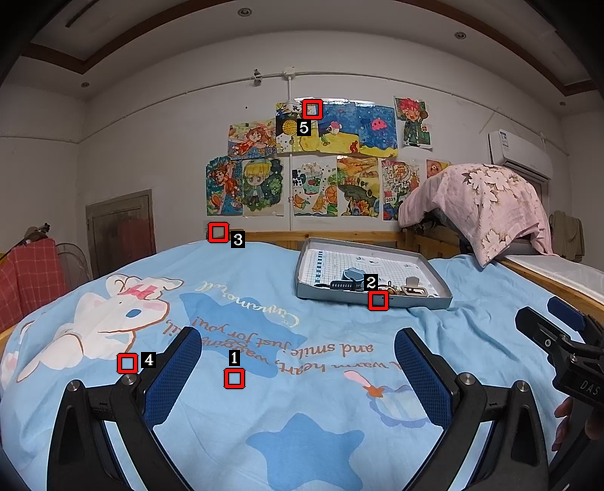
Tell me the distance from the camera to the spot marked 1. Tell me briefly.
The depth at the spot marked 1 is 224 millimeters.

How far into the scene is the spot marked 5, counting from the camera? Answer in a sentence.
Seen from the camera, the spot marked 5 lies at a depth of 1193 millimeters.

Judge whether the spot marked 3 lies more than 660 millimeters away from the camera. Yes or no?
yes

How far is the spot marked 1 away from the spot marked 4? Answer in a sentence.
Between the spot marked 1 and the spot marked 4, the distance is 127 millimeters.

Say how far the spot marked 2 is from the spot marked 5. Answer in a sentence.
The direct distance between the spot marked 2 and the spot marked 5 works out to 1262 millimeters.

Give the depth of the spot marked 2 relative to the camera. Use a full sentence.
The distance between the camera and the spot marked 2 comes out to 442 millimeters.

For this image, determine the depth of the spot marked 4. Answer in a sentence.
Judging by eye, the spot marked 4 is 187 millimeters from the camera.

